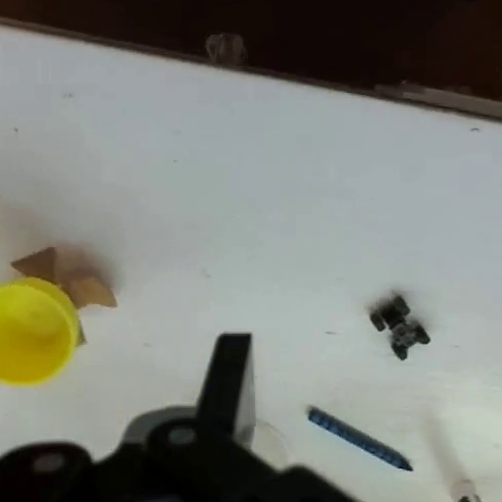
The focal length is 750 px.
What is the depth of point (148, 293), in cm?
47.9
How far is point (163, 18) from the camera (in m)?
1.253
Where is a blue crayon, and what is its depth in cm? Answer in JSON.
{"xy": [359, 440], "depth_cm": 51.1}
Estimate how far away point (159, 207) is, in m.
0.464
